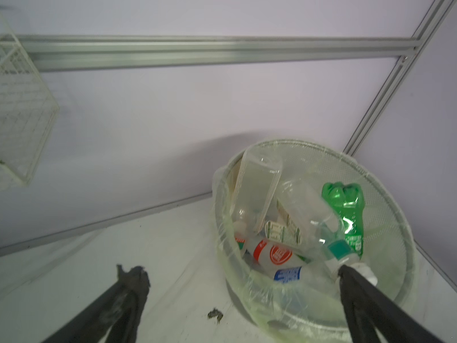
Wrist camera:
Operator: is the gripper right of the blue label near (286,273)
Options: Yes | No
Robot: No
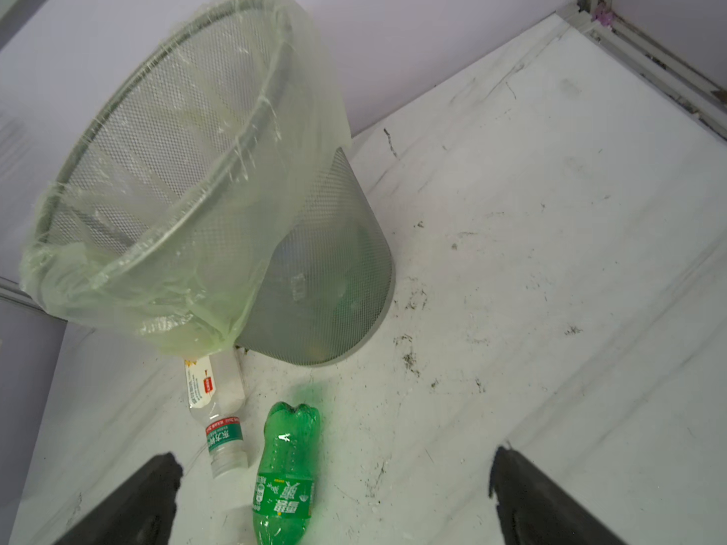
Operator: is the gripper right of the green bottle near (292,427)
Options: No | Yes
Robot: Yes
